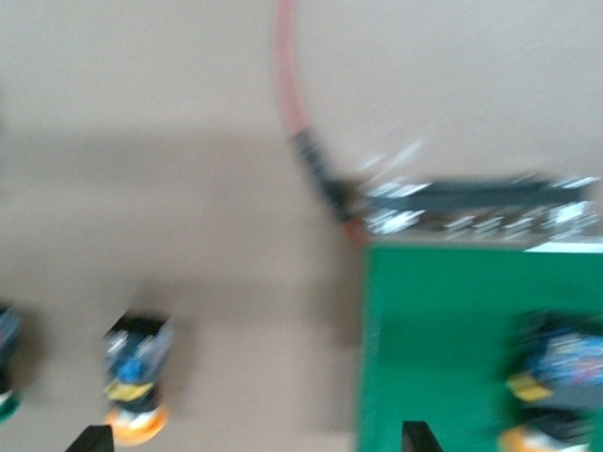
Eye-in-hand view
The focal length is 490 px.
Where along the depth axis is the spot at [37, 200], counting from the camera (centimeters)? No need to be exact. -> 30
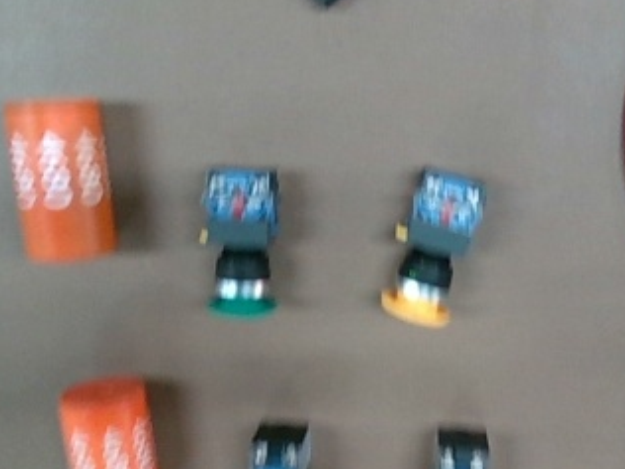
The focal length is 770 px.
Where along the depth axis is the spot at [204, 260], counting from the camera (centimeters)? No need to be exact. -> 44
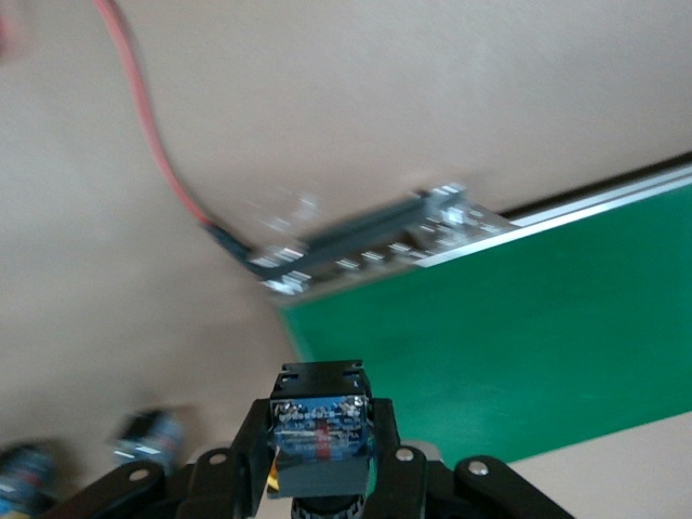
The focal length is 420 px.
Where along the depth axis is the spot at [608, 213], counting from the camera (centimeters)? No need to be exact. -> 22
